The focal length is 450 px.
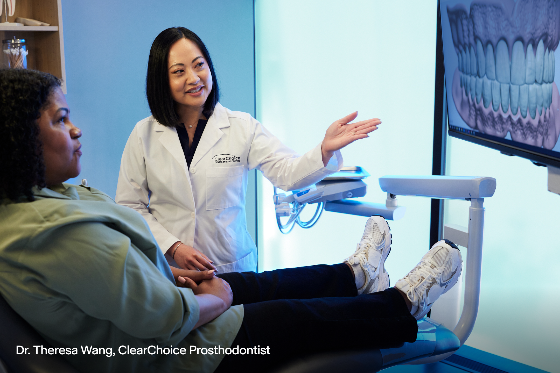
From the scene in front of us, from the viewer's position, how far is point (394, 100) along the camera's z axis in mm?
2246

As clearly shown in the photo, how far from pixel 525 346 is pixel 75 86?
248 cm

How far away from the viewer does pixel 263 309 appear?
115 cm

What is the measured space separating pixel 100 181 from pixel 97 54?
0.67 metres

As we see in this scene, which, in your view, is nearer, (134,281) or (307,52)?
(134,281)

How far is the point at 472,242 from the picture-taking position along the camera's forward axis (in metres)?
1.49

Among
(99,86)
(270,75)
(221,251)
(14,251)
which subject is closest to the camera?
(14,251)

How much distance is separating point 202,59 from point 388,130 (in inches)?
41.0

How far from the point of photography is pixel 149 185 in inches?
70.4

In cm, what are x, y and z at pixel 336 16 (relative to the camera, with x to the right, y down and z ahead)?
(31, -93, 245)

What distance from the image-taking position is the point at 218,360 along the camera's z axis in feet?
3.42

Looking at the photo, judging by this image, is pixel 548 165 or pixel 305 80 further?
pixel 305 80

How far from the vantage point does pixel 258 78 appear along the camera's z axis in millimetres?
2965

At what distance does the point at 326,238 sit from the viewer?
271 centimetres

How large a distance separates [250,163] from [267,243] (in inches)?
51.4

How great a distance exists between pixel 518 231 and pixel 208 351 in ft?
4.86

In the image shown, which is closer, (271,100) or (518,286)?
(518,286)

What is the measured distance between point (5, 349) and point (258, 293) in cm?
65

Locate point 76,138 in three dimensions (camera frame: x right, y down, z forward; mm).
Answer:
(-470, -111, 1031)

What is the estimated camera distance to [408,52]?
2158mm

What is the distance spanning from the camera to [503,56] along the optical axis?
50.8 inches

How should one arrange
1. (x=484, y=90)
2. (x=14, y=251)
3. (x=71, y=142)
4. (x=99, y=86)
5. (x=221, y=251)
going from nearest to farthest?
(x=14, y=251) → (x=71, y=142) → (x=484, y=90) → (x=221, y=251) → (x=99, y=86)

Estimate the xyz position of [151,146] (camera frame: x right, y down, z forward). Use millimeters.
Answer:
(-508, -158, 1768)
